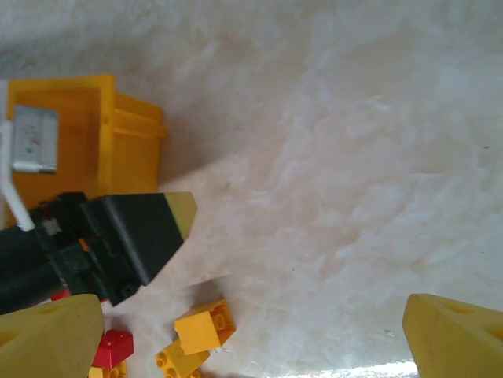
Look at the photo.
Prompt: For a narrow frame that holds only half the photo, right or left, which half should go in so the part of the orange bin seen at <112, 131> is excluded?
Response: right

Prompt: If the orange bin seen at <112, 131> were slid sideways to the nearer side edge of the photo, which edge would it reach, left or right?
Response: left

